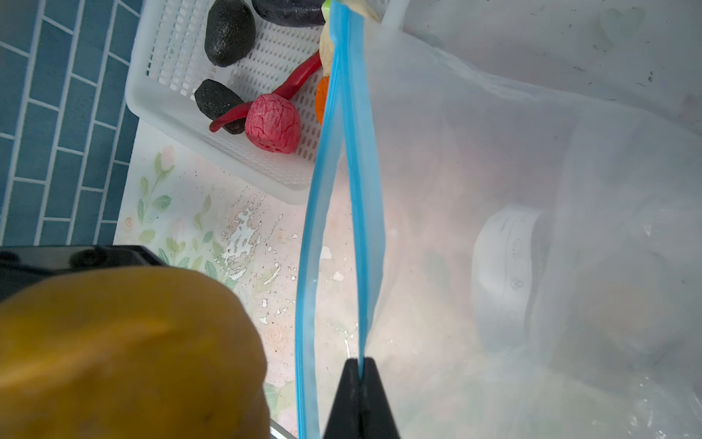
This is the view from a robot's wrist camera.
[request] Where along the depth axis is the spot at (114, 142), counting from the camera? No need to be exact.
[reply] 0.51 metres
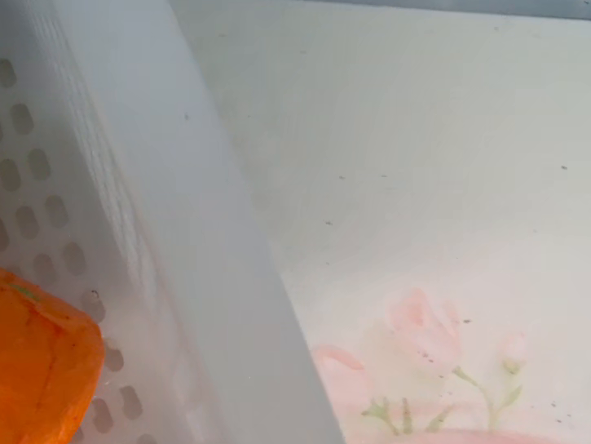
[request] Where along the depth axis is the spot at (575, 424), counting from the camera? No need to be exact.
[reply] 0.18 metres
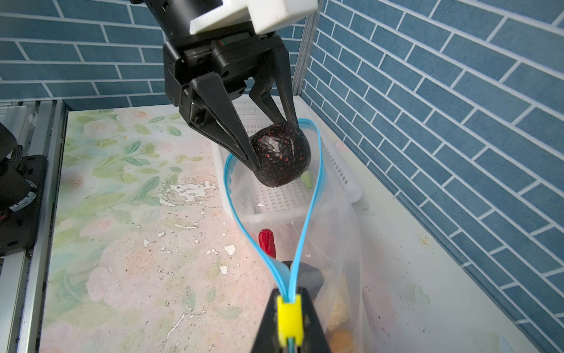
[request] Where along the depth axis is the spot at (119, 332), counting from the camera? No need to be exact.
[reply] 0.26 metres
